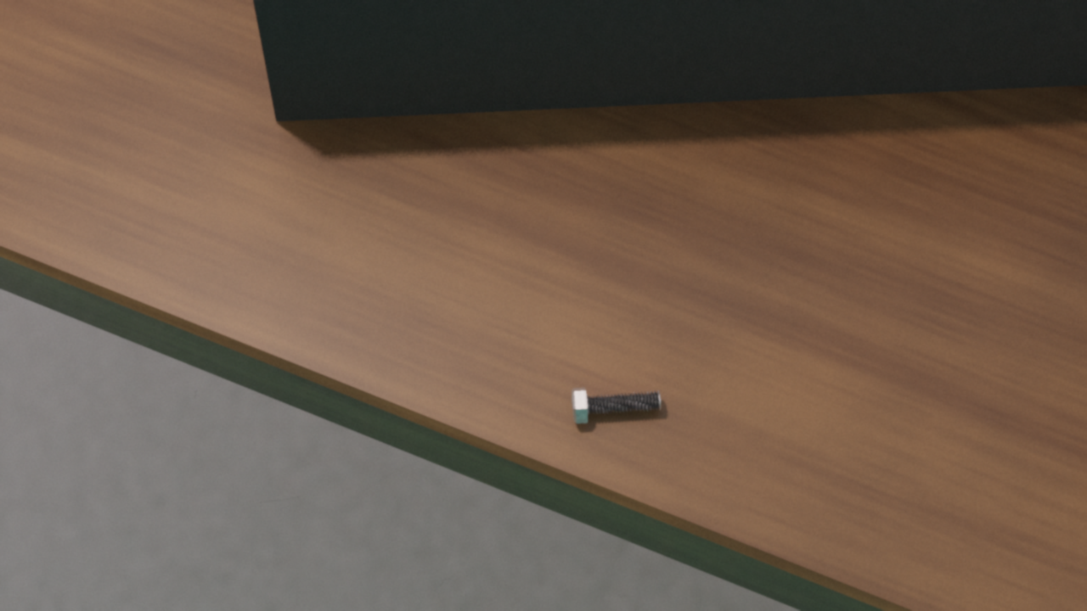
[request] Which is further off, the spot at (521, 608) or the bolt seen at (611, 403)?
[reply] Farther: the spot at (521, 608)
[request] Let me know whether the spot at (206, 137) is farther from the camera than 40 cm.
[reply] Yes.
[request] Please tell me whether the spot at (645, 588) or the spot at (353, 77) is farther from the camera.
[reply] the spot at (645, 588)
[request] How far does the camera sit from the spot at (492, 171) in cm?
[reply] Approximately 76.5 cm.
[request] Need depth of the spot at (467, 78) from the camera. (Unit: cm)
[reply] It's 75.1 cm away.
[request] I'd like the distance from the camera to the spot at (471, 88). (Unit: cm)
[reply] It's roughly 75.7 cm from the lens.
